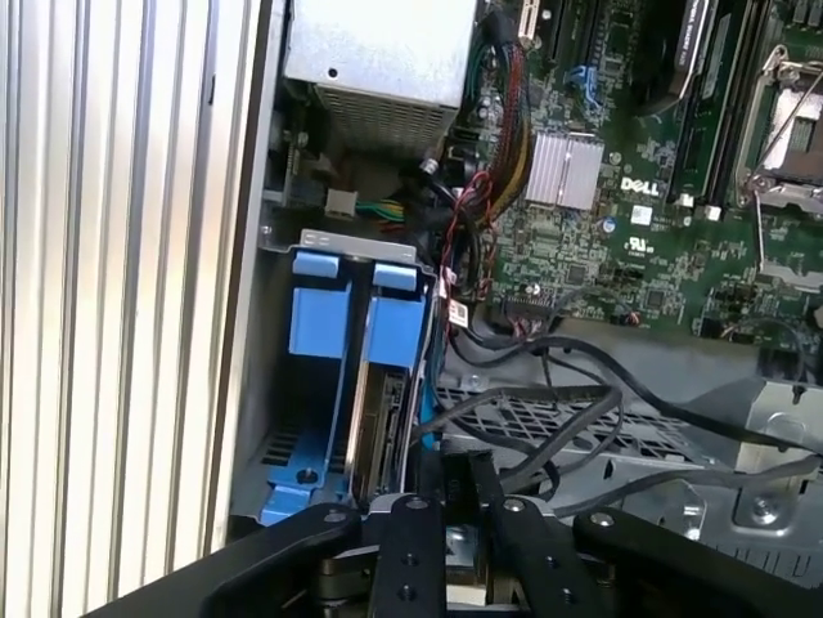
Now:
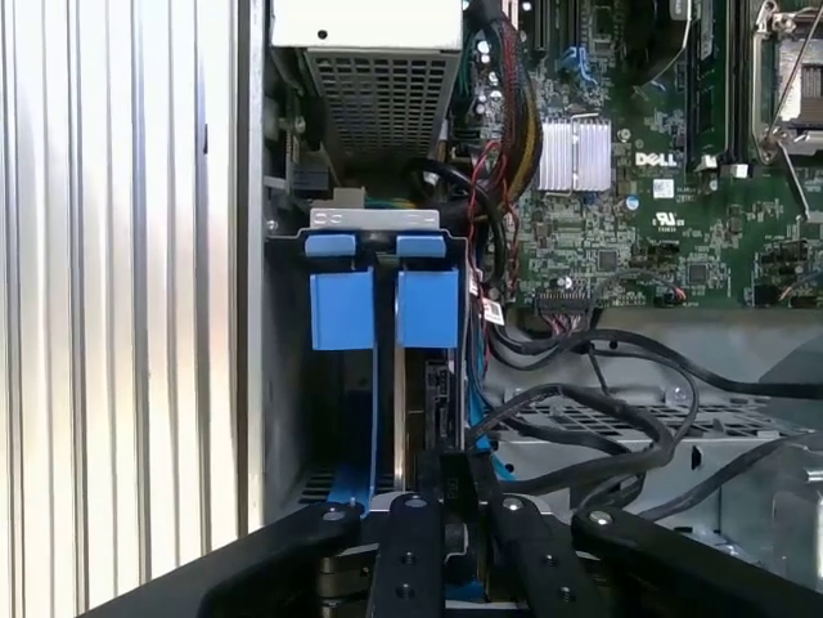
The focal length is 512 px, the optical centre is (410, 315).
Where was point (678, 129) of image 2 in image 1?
[667, 160]
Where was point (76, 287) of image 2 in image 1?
[72, 222]
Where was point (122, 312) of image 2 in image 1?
[115, 252]
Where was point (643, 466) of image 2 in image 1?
[561, 474]
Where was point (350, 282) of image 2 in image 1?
[329, 298]
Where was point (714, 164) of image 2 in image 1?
[690, 203]
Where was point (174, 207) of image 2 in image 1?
[174, 158]
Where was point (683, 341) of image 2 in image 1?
[630, 354]
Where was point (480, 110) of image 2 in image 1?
[482, 113]
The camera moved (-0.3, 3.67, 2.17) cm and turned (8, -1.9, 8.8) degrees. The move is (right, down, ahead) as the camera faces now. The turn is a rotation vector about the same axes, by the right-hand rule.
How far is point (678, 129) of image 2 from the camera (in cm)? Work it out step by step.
In image 1: (667, 160)
Lens distortion: small
Without the rotation = (667, 160) rotated by (-8, 1.9, -8.8) degrees = (658, 196)
Shift in y = 196 − 129 = 67 px
Pixels from centre = 196 − 315 = -119 px
Depth = (focal length × move down − pixels from centre × move ahead) / shift = (512 × 3.67 − (-119) × 2.17) / 67 = (1879.04 − (-258.23)) / 67 = 2137.27 / 67 = 31.9 cm
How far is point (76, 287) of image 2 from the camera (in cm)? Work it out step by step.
In image 1: (72, 222)
Lens distortion: small
Without the rotation = (72, 222) rotated by (-8, 1.9, -8.8) degrees = (94, 345)
Shift in y = 345 − 287 = 58 px
Pixels from centre = 345 − 315 = 30 px
Depth = (focal length × move down − pixels from centre × move ahead) / shift = (512 × 3.67 − 30 × 2.17) / 58 = (1879.04 − 65.1) / 58 = 1813.94 / 58 = 31.3 cm
